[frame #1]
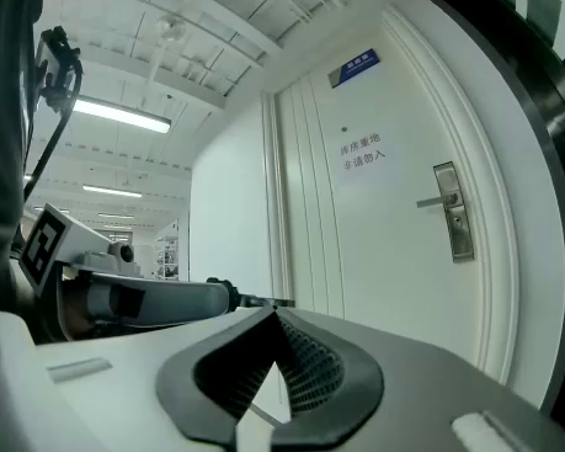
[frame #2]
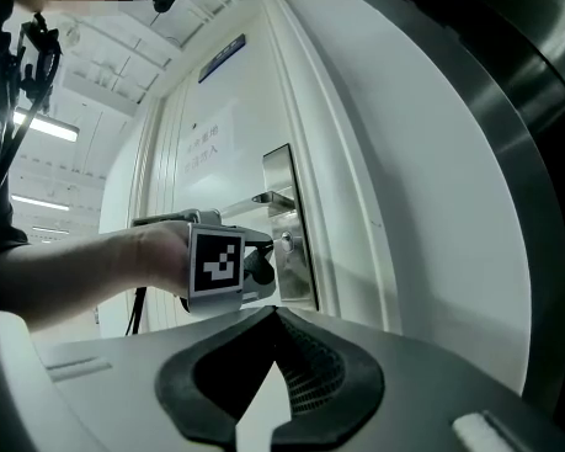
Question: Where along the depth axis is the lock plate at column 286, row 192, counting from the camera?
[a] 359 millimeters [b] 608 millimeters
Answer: [a] 359 millimeters

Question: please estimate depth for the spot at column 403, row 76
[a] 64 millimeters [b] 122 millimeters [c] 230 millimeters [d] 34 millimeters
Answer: [c] 230 millimeters

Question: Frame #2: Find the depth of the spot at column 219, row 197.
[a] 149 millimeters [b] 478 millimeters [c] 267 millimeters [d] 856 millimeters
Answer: [b] 478 millimeters

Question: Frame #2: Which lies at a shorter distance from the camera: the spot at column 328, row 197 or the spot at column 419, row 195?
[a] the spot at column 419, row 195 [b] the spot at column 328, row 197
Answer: [a] the spot at column 419, row 195

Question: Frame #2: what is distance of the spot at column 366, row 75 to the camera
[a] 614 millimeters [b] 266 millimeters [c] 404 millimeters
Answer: [b] 266 millimeters

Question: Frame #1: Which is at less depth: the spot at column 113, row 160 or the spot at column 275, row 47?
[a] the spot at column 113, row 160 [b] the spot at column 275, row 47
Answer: [b] the spot at column 275, row 47

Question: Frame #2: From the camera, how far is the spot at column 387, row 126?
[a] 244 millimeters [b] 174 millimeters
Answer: [a] 244 millimeters

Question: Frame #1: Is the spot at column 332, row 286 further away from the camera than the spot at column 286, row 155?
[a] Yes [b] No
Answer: [b] No

